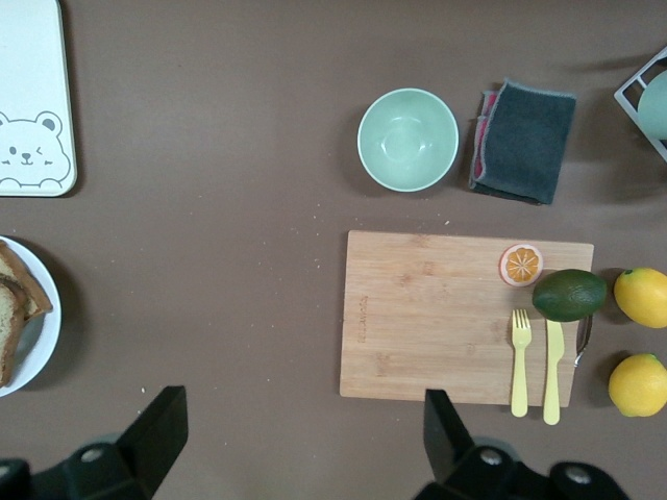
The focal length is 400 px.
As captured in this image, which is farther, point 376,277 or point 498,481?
point 376,277

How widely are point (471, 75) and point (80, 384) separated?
2.304 feet

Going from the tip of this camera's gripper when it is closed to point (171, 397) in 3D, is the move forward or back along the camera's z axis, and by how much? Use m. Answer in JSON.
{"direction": "back", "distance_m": 0.027}

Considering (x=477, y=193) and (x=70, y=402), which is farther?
(x=70, y=402)

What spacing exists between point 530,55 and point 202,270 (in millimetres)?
516

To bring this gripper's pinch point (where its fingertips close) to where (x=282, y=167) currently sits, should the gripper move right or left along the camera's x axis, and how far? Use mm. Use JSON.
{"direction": "left", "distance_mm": 60}

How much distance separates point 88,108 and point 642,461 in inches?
36.70

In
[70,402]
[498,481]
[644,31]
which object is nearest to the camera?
[498,481]

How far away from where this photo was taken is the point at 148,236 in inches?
21.88

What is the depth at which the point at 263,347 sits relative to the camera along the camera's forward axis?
0.578 m

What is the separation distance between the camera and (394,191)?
1.767 feet

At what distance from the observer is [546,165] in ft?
1.673

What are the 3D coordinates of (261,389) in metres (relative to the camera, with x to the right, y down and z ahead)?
(-0.110, 0.201, 0.588)

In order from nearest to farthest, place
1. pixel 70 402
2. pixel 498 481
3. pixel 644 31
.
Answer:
pixel 498 481
pixel 644 31
pixel 70 402

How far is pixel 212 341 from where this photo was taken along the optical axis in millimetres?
578

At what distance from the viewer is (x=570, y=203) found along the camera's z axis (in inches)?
21.05

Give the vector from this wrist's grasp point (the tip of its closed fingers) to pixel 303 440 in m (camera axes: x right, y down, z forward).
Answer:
(-0.037, 0.222, 0.436)

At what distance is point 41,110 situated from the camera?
528 millimetres

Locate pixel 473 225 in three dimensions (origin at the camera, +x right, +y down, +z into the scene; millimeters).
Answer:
(185, -35, 543)

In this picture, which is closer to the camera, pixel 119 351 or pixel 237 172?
pixel 237 172

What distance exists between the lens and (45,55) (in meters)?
0.516

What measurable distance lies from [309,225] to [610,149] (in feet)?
1.339

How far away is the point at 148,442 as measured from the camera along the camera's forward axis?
118 millimetres

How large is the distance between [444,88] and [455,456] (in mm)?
495

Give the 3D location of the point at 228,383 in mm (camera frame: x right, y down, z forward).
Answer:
(-157, 194, 588)

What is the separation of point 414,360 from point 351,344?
9.1cm

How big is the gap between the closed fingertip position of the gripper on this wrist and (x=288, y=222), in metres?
0.400
